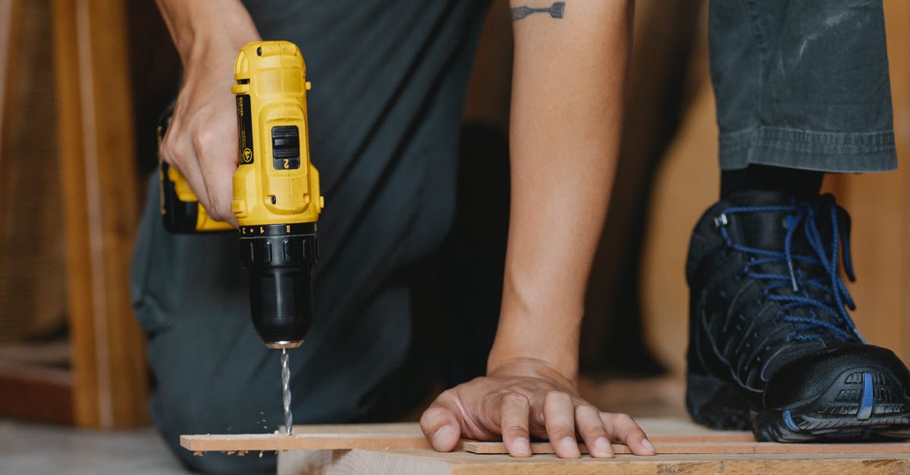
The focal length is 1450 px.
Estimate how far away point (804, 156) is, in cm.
95.7
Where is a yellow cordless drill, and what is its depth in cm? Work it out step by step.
Location: (265, 197)
Opposite edges: (256, 44), (290, 431)
Span in the image = sqrt((290 - 256)**2 + (431 - 44)**2) = 388 px
Real span ~ 24.1 cm
Distance = focal length * real span / span in the image = 1450 * 24.1 / 388 = 90.1 cm
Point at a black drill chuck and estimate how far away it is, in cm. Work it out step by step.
Location: (280, 279)
Opposite edges: (277, 225), (283, 347)
Span in the image = sqrt((283 - 277)**2 + (347 - 225)**2) = 122 px
Real span ~ 7.6 cm
Distance = focal length * real span / span in the image = 1450 * 7.6 / 122 = 90.3 cm
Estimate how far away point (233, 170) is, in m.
0.925
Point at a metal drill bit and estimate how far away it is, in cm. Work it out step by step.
Location: (286, 389)
Opposite edges: (283, 348), (288, 433)
Span in the image = sqrt((288 - 283)**2 + (433 - 348)**2) = 85 px
Real span ~ 5.6 cm
Distance = focal length * real span / span in the image = 1450 * 5.6 / 85 = 95.5 cm
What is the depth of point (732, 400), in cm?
101.5
